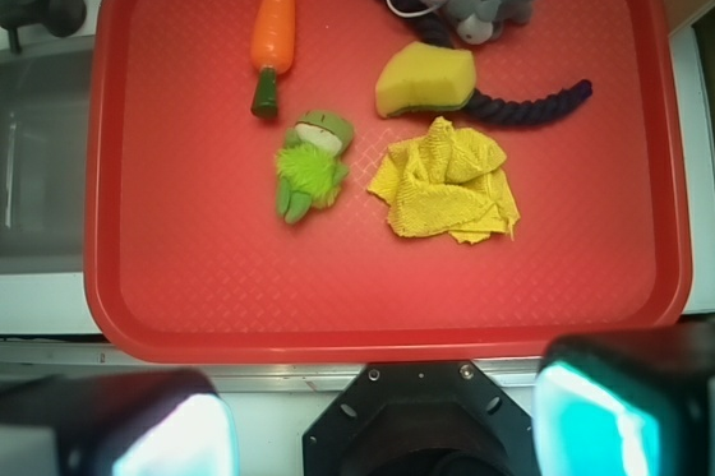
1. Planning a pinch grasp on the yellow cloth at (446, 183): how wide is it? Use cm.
8.3
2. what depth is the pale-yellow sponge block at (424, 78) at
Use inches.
9.8
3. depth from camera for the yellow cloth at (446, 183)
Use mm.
268
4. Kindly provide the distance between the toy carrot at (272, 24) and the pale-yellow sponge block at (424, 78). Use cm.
10.8
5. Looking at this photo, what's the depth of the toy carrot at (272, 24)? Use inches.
10.5
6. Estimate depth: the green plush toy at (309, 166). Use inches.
10.0
